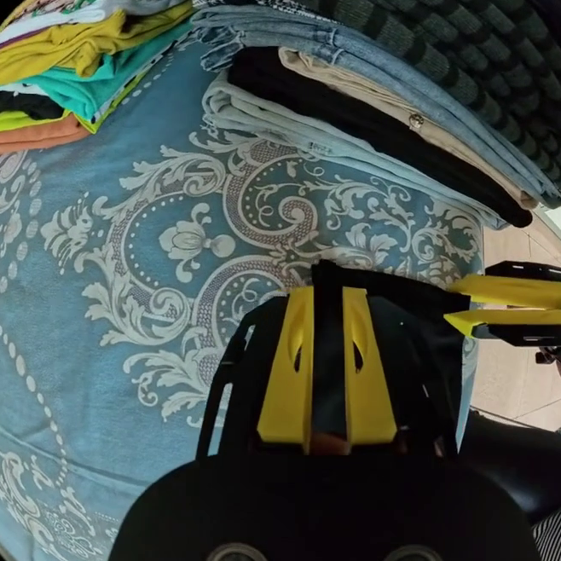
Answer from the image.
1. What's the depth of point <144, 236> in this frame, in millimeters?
It's 181 mm away.
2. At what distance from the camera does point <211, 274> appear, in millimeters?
About 184 mm.
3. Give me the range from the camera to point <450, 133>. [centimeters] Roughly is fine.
About 14 cm from the camera.
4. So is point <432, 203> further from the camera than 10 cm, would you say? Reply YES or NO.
YES.
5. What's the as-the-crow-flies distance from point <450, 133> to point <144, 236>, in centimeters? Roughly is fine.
About 26 cm.
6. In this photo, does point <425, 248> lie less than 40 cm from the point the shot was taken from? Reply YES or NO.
YES.
